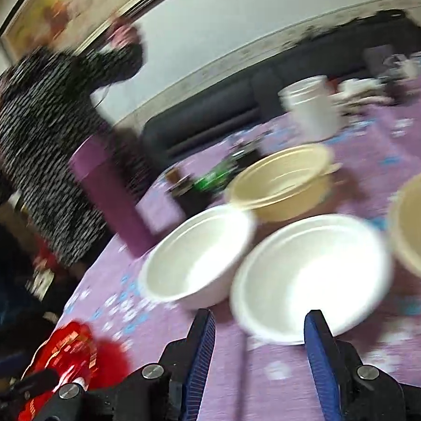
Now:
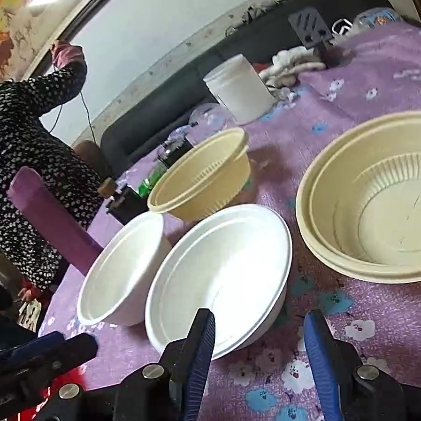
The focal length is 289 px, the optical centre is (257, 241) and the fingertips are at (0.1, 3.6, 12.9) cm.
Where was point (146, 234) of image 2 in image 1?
[222, 226]
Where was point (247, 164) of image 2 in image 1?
[327, 179]
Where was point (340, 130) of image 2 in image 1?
[412, 165]
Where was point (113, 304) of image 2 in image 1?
[190, 285]
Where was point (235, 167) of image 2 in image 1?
[322, 181]
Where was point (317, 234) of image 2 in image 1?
[410, 248]
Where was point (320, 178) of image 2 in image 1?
[410, 203]
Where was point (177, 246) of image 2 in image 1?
[271, 242]
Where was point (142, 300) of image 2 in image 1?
[226, 285]
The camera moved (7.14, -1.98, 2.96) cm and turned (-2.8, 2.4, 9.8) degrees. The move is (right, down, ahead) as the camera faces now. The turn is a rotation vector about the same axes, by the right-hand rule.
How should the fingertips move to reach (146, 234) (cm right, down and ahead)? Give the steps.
Match in image 1: (222, 226)
Lens distortion: too large to triangulate
Depth ~ 33.4 cm
Right of the camera ~ -13.5 cm
Down from the camera ~ -0.8 cm
From the fingertips = (right, down, depth) - fingertips = (-13.5, -0.8, 33.4) - (0.1, 3.6, 12.9) = (-13.6, -4.4, 20.5) cm
Is that point where the fingertips would close? no
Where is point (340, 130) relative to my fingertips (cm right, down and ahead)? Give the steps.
Match in image 1: (412, 165)
Lens distortion: too large to triangulate
Depth ~ 30.1 cm
Right of the camera ~ 9.4 cm
Down from the camera ~ -12.6 cm
From the fingertips = (right, down, depth) - fingertips = (9.4, -12.6, 30.1) - (0.1, 3.6, 12.9) = (9.3, -16.2, 17.2) cm
Is that point where the fingertips would close? no
